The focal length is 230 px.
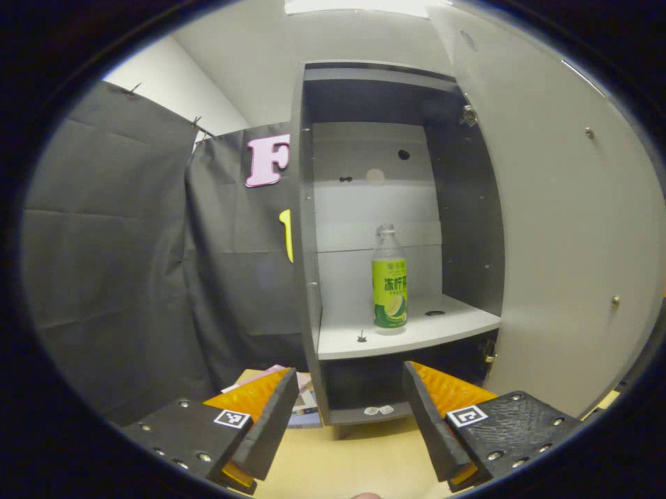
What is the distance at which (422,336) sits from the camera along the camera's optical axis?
0.297m

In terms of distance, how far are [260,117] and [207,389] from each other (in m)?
2.619

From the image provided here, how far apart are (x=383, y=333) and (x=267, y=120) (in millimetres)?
2553

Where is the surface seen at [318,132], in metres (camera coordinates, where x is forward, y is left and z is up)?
(0.520, 0.045, 0.362)

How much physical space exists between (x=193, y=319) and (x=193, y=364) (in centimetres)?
22.3

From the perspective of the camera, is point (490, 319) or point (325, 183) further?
point (325, 183)

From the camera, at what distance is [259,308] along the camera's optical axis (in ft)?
2.523

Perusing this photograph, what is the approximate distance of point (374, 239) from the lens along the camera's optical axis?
1.731 feet

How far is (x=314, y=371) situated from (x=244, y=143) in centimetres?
104.9

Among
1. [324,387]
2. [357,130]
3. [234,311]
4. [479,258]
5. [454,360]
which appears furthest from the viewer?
[234,311]

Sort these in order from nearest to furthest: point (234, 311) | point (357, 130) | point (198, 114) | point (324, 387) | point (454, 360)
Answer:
point (324, 387)
point (454, 360)
point (357, 130)
point (234, 311)
point (198, 114)

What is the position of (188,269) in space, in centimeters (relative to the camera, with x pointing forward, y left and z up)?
(74.7, 58.8, -8.8)

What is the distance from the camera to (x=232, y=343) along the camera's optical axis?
2.495 feet

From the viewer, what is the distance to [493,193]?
0.299 metres

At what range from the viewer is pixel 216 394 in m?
0.651

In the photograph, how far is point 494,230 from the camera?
0.312m

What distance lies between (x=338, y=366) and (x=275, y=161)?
2.955 ft

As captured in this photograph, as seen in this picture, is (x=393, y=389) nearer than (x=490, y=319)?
No

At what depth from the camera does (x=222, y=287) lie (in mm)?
770

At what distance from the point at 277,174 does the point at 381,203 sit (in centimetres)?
53.6

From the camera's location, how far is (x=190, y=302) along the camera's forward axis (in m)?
0.738

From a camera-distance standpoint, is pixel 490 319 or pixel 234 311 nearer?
pixel 490 319

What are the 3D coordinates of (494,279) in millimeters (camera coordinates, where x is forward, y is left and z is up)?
(317, -292, -62)
